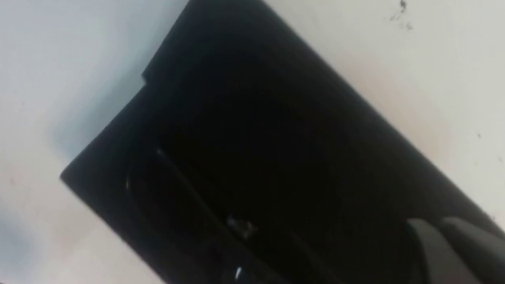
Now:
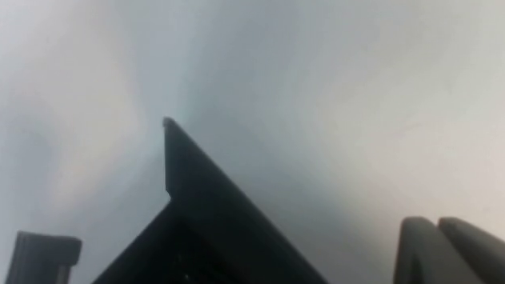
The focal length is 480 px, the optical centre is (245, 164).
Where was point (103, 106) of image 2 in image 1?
[63, 45]
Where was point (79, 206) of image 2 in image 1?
[39, 128]
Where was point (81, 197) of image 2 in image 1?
[41, 120]
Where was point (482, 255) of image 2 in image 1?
on the gripper
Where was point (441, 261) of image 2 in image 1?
on the gripper
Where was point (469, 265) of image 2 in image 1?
on the gripper
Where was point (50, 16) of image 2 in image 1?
out of view
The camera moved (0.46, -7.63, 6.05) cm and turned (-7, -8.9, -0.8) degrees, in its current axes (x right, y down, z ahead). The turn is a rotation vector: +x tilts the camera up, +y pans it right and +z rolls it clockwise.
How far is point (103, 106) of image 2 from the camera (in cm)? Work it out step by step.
Match in image 1: (63, 45)
Lens distortion: small
With the camera's turn undone = (63, 45) rotated by (7, 8.9, 0.8) degrees = (141, -15)
Disparity in y = -15 - 106 = -121 px
Pixels from centre = -15 - 164 = -179 px
Depth = (focal length * move down - pixels from centre * move ahead) / disparity = (480 * (-7.63) - (-179) * 6.05) / (-121) = (-3662.4 - (-1082.95)) / (-121) = -2579.45 / (-121) = 21.3 cm
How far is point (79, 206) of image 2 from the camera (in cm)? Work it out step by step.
Match in image 1: (39, 128)
Lens distortion: small
With the camera's turn undone = (39, 128) rotated by (7, 8.9, 0.8) degrees = (121, 69)
Disparity in y = 69 - 206 = -137 px
Pixels from centre = 69 - 164 = -95 px
Depth = (focal length * move down - pixels from centre * move ahead) / disparity = (480 * (-7.63) - (-95) * 6.05) / (-137) = (-3662.4 - (-574.75)) / (-137) = -3087.65 / (-137) = 22.5 cm
